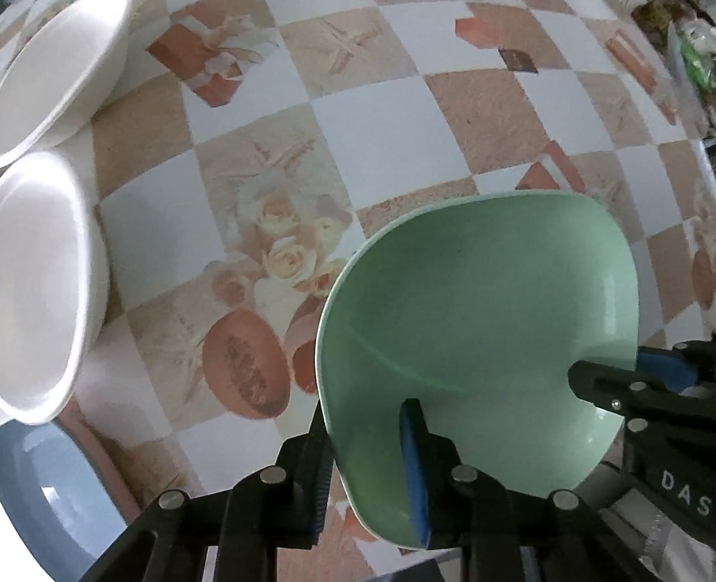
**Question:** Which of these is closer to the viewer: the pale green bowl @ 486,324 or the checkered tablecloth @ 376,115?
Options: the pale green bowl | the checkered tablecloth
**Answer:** the pale green bowl

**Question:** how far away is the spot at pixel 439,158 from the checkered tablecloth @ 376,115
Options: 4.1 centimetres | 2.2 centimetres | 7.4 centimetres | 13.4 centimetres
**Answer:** 4.1 centimetres

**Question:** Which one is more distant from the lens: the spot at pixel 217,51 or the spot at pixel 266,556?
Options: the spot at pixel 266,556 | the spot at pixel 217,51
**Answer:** the spot at pixel 217,51

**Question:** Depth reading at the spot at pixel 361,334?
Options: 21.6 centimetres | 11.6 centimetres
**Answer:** 11.6 centimetres

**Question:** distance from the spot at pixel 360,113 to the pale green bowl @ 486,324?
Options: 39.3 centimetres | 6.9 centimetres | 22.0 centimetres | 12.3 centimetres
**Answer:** 12.3 centimetres

